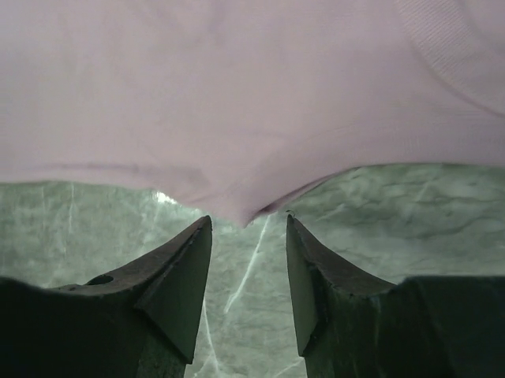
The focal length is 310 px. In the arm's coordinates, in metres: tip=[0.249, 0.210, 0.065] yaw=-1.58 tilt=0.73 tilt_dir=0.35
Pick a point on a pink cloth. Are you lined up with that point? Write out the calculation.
Pink cloth: at (225, 105)
Spot straight below the gripper: (262, 212)
Offset right in the image ≈ -0.035 m
Offset up in the image ≈ 0.059 m
Image right, in the arm's axes = (cos(yaw), sin(yaw)) = (cos(-1.58), sin(-1.58)) = (-0.009, -1.000)
Image up, in the arm's axes = (-sin(yaw), cos(yaw)) = (1.000, -0.009)
Move = offset right * image right + offset up * image up = -0.035 * (-0.009, -1.000) + 0.059 * (1.000, -0.009) = (0.059, 0.034) m
Target = tip + move = (0.249, 0.210) + (0.059, 0.034) = (0.308, 0.244) m
Distance to move = sqrt(0.059^2 + 0.034^2) = 0.068 m
Lined up (within 0.02 m)? 0.068 >= 0.02, so no
